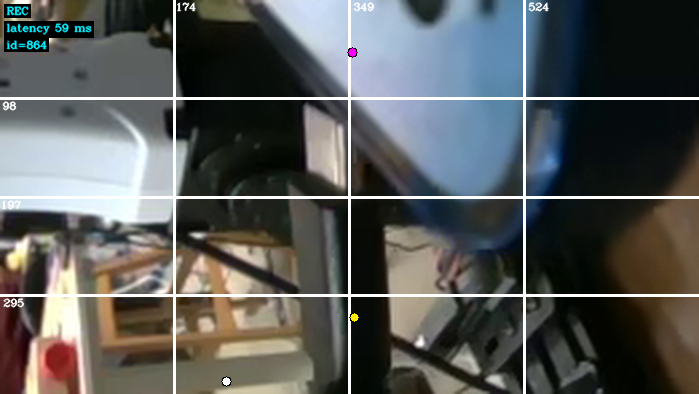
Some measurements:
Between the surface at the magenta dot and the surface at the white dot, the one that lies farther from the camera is the surface at the white dot.
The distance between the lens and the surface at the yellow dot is 9 cm.
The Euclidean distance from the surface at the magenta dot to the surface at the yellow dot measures 4 cm.
